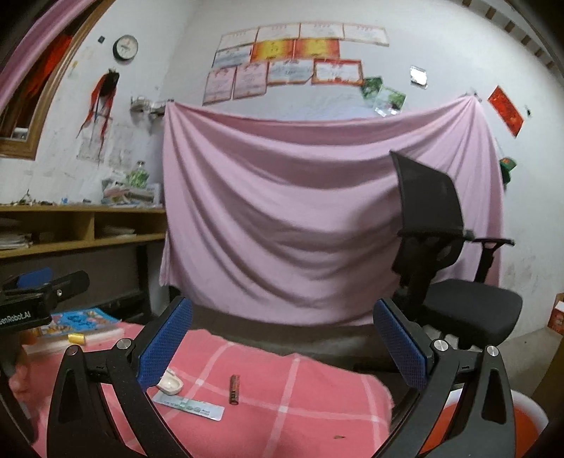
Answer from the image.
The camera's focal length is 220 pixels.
Q: Is the hanging pink sheet at x=282, y=211 or is the packet at x=189, y=407 the farther one from the camera?
A: the hanging pink sheet
Q: Which sits further from the lens, the tray at x=170, y=384 or the black office chair at x=458, y=282?
A: the black office chair
Q: In terms of depth, which comes first from the camera: pixel x=340, y=199 or the battery at x=234, y=389?
A: the battery at x=234, y=389
Q: From the battery at x=234, y=389, how far is the hanging pink sheet at x=282, y=211, in inches?
A: approximately 30.9 inches
Q: Pixel x=458, y=288 and pixel x=362, y=93: which one is nearer to the camera?
A: pixel x=458, y=288
Q: Estimate depth: pixel x=316, y=205. Give it in inches.
A: approximately 36.3 inches
